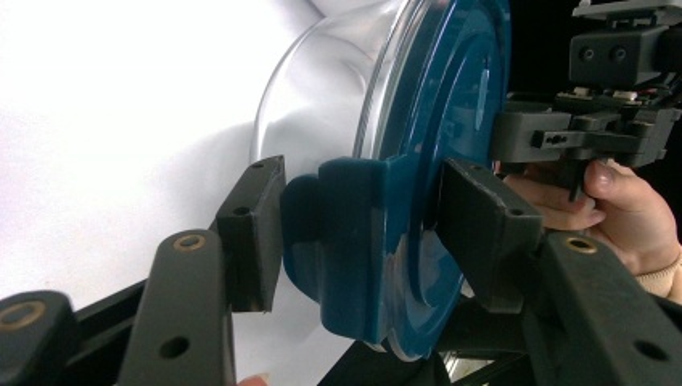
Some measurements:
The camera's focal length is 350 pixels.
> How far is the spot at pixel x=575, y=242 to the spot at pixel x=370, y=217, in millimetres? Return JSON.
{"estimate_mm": 45}
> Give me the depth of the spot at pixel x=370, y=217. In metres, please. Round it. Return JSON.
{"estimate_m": 0.09}
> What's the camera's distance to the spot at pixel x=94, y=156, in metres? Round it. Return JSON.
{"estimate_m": 0.12}
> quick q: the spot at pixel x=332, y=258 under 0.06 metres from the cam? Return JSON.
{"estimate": false}
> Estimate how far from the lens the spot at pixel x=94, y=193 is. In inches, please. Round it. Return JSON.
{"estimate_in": 5}
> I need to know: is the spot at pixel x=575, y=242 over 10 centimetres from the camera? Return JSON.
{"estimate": false}
